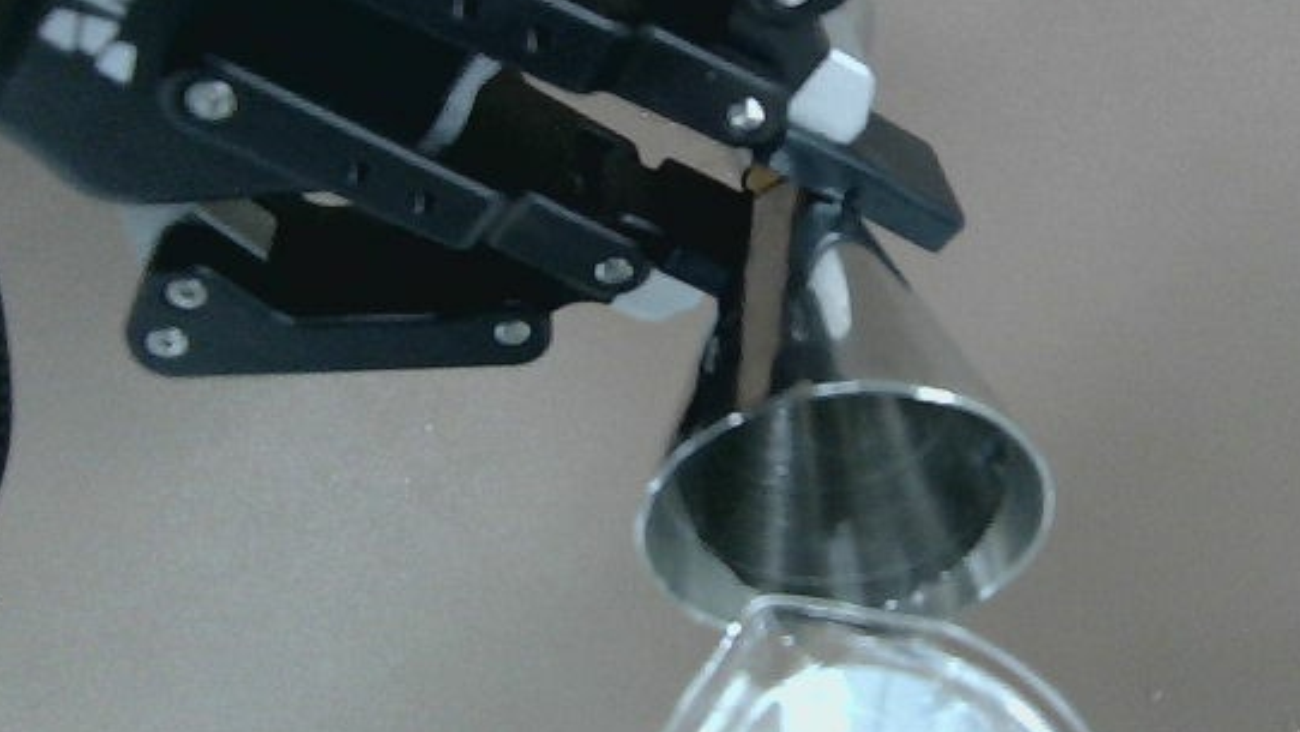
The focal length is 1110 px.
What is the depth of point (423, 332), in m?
0.153
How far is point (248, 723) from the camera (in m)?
0.418
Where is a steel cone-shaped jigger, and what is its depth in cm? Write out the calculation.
Position in the image: (843, 466)
Edge pixels: (700, 383), (1048, 513)
Apparent size = sqrt((1048 - 700)^2 + (513 - 383)^2) = 371 px
Actual size ≈ 4.2 cm
Distance from the camera = focal length * actual size / apparent size = 1110 * 4.2 / 371 = 12.6 cm
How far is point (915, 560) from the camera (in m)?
0.131
